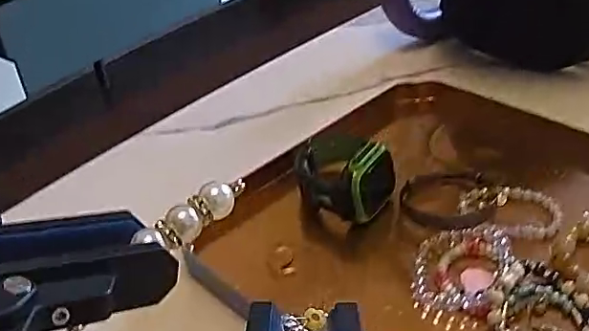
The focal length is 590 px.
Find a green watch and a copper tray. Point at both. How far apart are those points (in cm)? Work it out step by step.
Green watch: at (346, 175), depth ≈ 34.0 cm
Copper tray: at (272, 253), depth ≈ 34.8 cm
Offset in the image plane ≈ 6.4 cm
Depth offset = 34.8 - 34.0 = 0.8 cm
Distance = √(offset in the image plane² + depth offset²) = √(6.4² + 0.8²) = 6.4 cm
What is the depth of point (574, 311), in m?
0.275
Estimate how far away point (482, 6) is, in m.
0.459
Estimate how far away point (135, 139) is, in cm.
48.2
